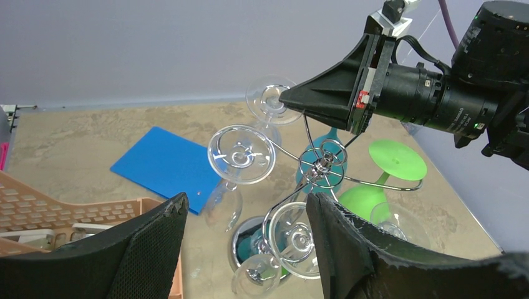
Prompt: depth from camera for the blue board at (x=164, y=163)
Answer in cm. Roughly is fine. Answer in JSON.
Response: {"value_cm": 63}

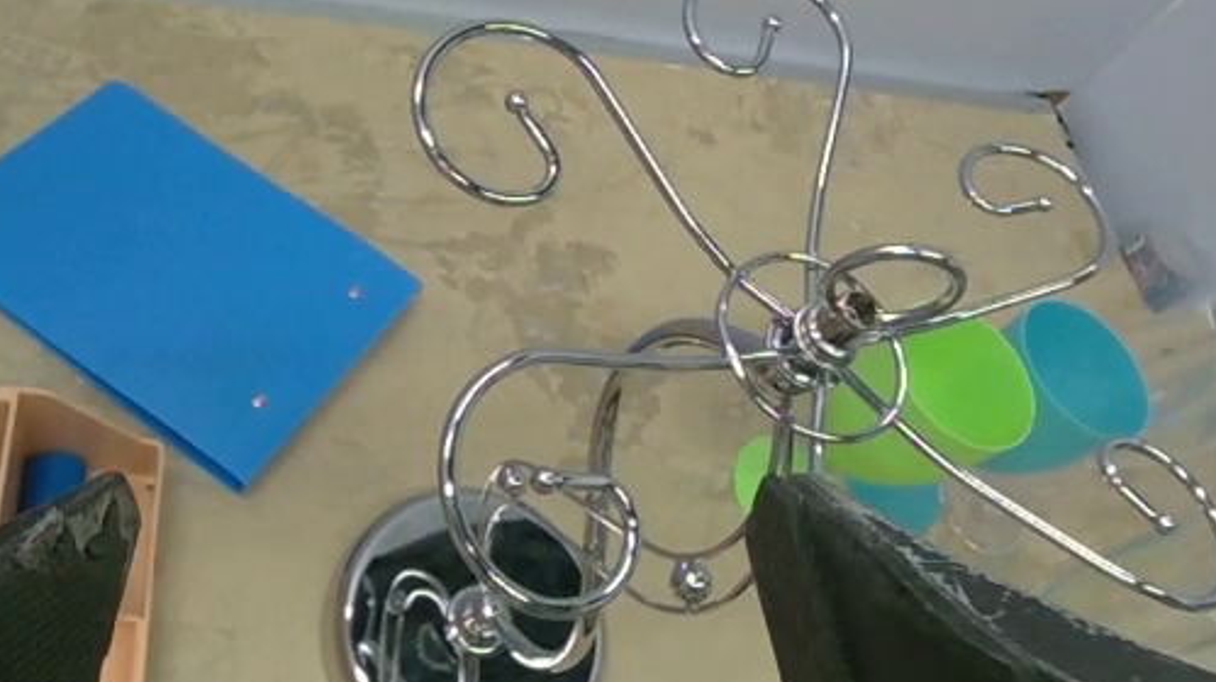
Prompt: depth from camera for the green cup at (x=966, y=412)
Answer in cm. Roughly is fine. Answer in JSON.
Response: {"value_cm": 52}

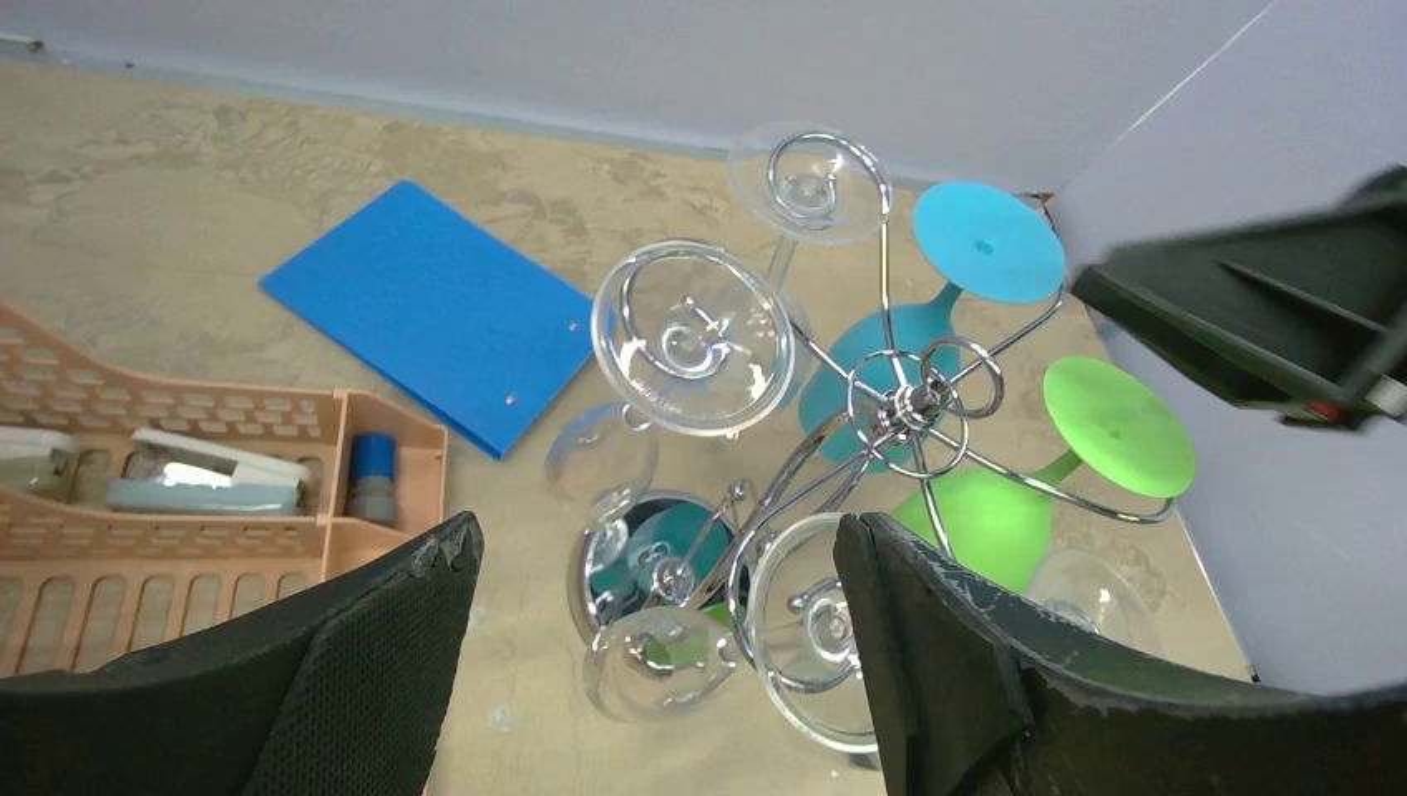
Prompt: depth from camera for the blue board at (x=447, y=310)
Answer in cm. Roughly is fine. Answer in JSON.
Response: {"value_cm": 57}

